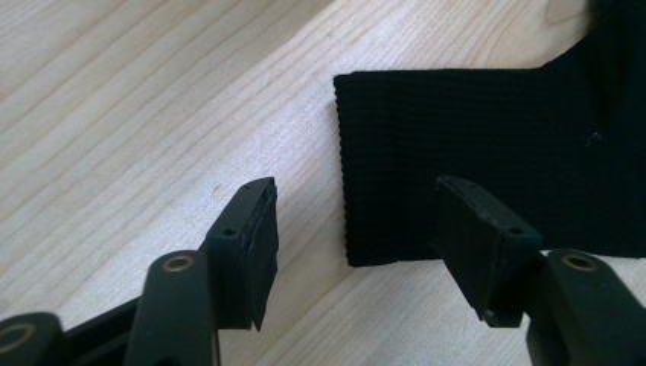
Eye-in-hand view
Query: Distance of the surface at <505, 270> relative to the surface at <96, 32>? Reply in plain English.
Result: approx 16.5 cm
Query: The surface at <505, 270> — depth? Reply in plain English.
Result: The depth is 6.9 cm.
Query: How far is the surface at <204, 142> away from the surface at <67, 205>? Reply in plain English.
Result: It's about 5.6 cm.
